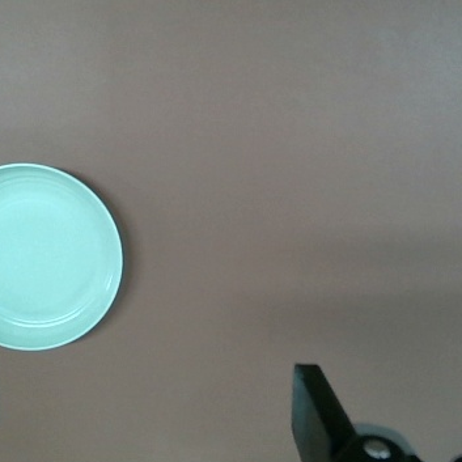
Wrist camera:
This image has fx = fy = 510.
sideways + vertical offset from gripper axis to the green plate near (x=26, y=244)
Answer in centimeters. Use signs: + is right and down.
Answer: (-15.3, 4.2)
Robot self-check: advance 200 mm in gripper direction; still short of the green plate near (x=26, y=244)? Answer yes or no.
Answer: yes
